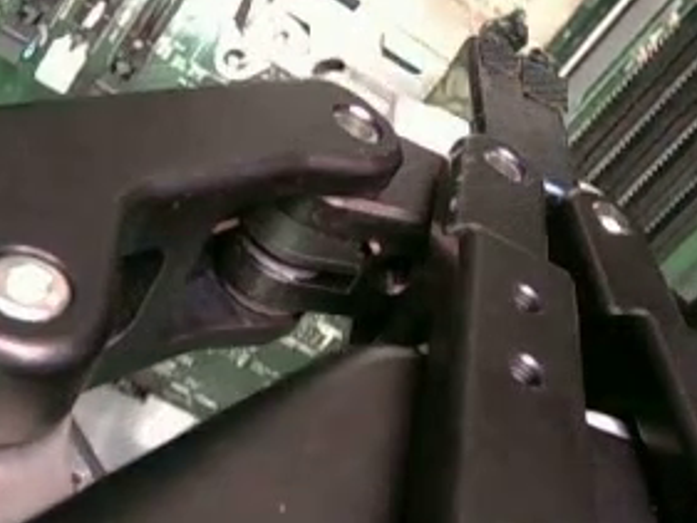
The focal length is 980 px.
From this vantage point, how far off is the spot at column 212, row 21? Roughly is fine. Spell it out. Two hundred five millimetres
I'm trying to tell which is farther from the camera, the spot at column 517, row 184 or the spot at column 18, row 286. The spot at column 517, row 184
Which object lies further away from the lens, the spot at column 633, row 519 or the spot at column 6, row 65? The spot at column 6, row 65
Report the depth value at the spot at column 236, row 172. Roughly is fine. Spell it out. Ninety-seven millimetres
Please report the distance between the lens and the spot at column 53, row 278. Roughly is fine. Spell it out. Seventy-five millimetres
